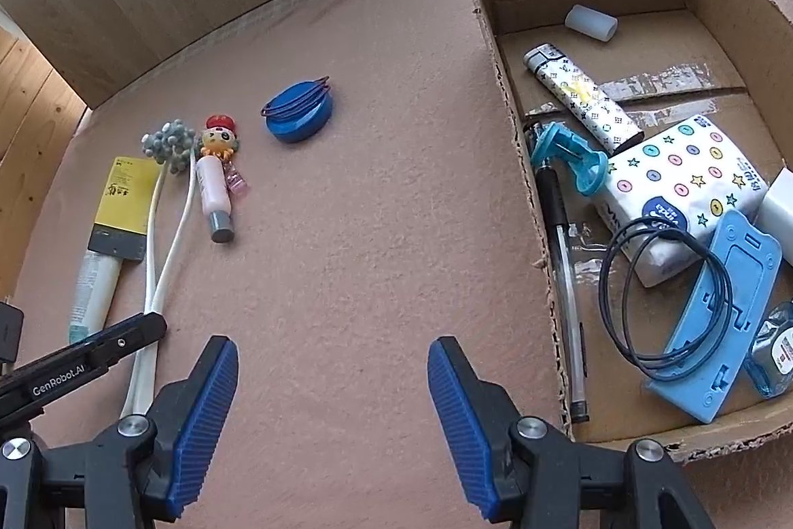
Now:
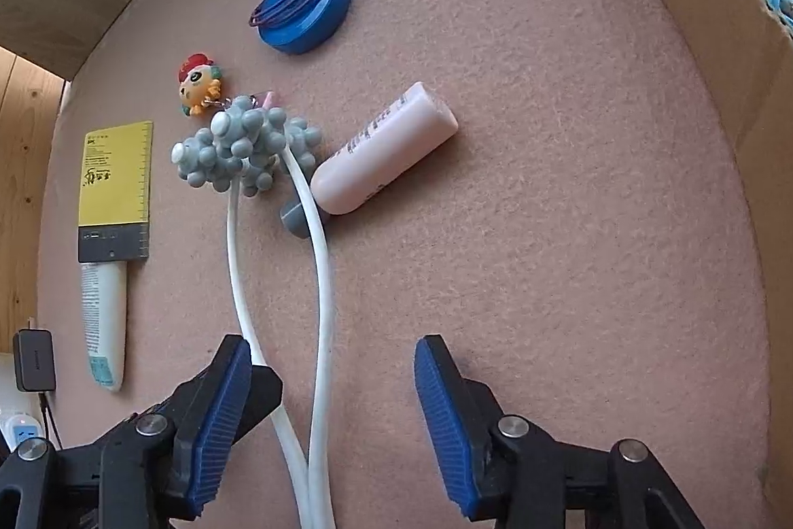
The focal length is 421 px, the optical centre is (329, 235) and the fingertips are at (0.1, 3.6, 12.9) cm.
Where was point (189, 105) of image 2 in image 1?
[214, 152]
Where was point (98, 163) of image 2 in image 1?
[120, 181]
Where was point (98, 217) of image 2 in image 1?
[111, 221]
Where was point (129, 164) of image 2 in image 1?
[143, 189]
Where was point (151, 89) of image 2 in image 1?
[170, 138]
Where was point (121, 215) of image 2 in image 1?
[129, 225]
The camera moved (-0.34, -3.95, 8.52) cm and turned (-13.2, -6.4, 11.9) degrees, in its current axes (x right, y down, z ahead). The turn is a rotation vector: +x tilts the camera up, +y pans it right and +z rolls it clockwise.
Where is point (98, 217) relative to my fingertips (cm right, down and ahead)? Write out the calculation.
Same point in image 1: (111, 221)
Lens distortion: large, but it mostly cancels out here
Corrected for the turn = (111, 221) rotated by (13.2, 6.4, -11.9) degrees = (155, 165)
Parallax in x = 155 - 98 = 57 px
Pixels from centre = 155 - 329 = -174 px
Depth = (focal length × move right - pixels from centre × move ahead) / parallax = (421 × (-0.34) - (-174) × 8.52) / 57 = (-143.14 - (-1482.48)) / 57 = 1339.34 / 57 = 23.5 cm
Right of the camera ≈ -14.5 cm
Down from the camera ≈ -1.1 cm
Offset = (right, down, depth) - fingertips = (-14.5, -1.1, 23.5) - (0.1, 3.6, 12.9) = (-14.6, -4.7, 10.6) cm
Is that point where the fingertips would close? no
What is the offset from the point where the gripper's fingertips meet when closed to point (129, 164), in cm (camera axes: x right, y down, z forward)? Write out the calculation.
Same point in image 1: (143, 189)
Lens distortion: large, but it mostly cancels out here
Corrected for the turn = (143, 189) rotated by (13.2, 6.4, -11.9) degrees = (175, 127)
Parallax in x = 175 - 129 = 46 px
Pixels from centre = 175 - 329 = -154 px
Depth = (focal length × move right - pixels from centre × move ahead) / parallax = (421 × (-0.34) - (-154) × 8.52) / 46 = (-143.14 - (-1312.08)) / 46 = 1168.94 / 46 = 25.4 cm
Right of the camera ≈ -13.3 cm
Down from the camera ≈ -4.7 cm
Offset = (right, down, depth) - fingertips = (-13.3, -4.7, 25.4) - (0.1, 3.6, 12.9) = (-13.4, -8.3, 12.5) cm
Is that point where the fingertips would close? no
